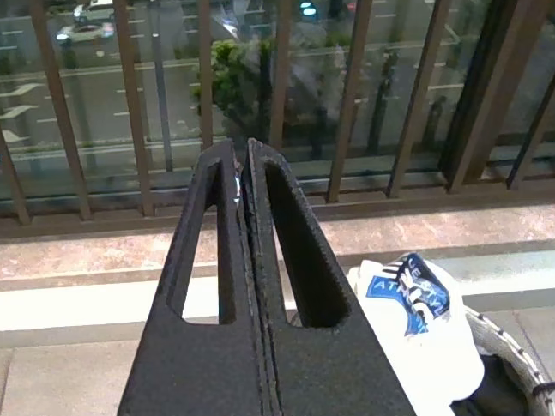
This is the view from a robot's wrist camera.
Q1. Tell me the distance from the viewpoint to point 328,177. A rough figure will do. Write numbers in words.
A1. One hundred twenty-two centimetres.

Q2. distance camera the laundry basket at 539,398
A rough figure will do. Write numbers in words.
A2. Ninety-one centimetres.

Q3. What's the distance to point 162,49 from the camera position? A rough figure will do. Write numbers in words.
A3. Ninety-five centimetres.

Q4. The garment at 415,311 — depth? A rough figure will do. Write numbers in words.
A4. Ninety centimetres.

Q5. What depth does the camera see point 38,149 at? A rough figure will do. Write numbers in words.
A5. One hundred six centimetres.

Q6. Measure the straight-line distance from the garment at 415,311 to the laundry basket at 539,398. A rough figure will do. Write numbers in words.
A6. Twenty-two centimetres.

